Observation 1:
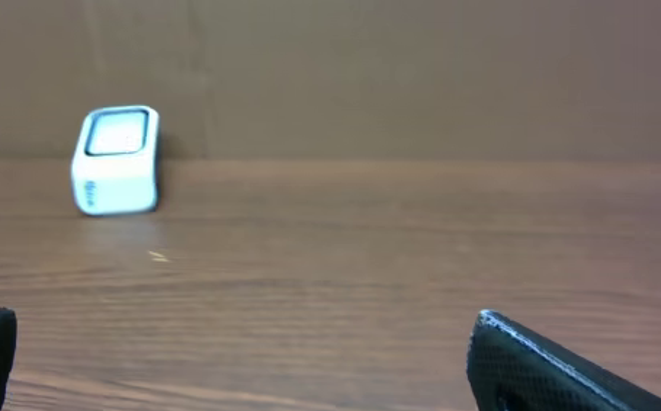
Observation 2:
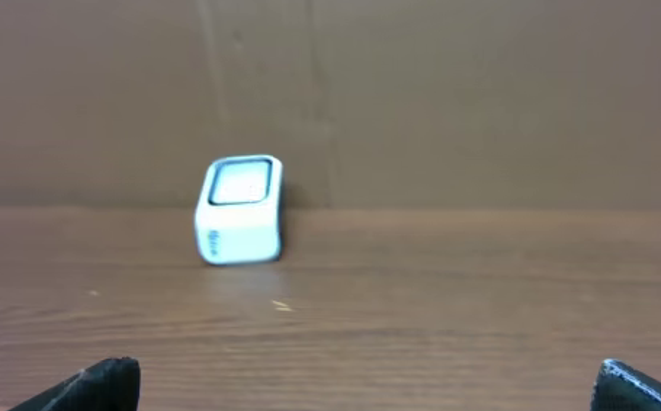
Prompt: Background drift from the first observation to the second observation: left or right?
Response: right

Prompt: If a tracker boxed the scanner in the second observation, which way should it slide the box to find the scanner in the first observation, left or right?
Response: left

